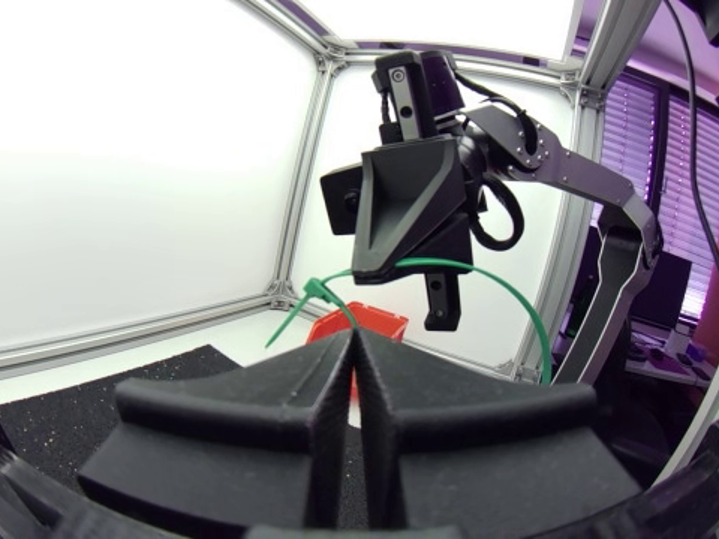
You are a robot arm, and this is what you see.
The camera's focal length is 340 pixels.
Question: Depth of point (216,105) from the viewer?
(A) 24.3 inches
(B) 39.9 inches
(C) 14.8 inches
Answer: (A) 24.3 inches

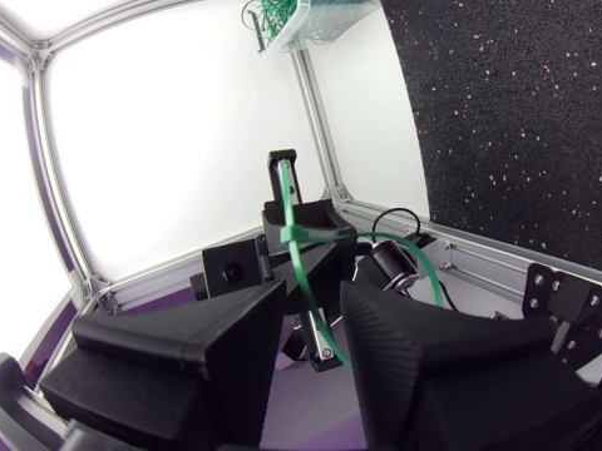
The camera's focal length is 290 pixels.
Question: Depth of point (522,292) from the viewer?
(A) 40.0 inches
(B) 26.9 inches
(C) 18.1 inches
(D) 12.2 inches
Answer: (D) 12.2 inches

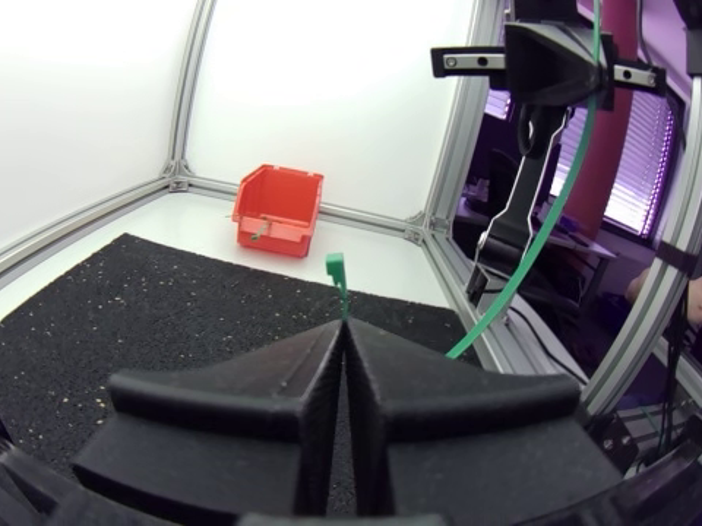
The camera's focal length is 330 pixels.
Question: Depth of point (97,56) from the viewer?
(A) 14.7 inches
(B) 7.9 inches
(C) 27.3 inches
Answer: (A) 14.7 inches

